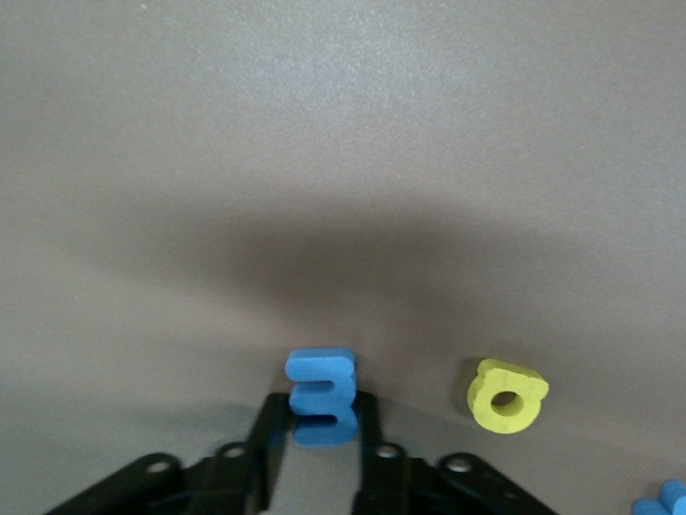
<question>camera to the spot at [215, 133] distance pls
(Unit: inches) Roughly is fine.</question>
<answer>about 5 inches</answer>
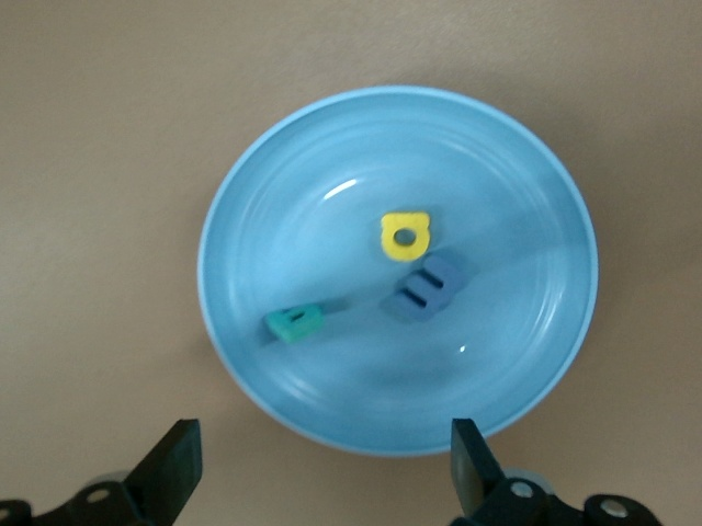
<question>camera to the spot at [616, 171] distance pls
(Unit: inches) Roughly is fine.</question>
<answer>about 8 inches</answer>
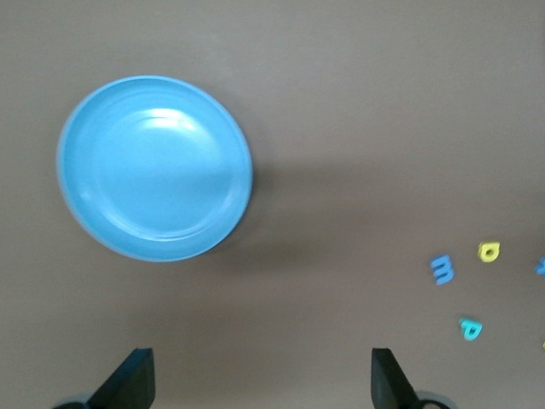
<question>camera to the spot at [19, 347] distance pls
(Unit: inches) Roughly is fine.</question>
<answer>about 18 inches</answer>
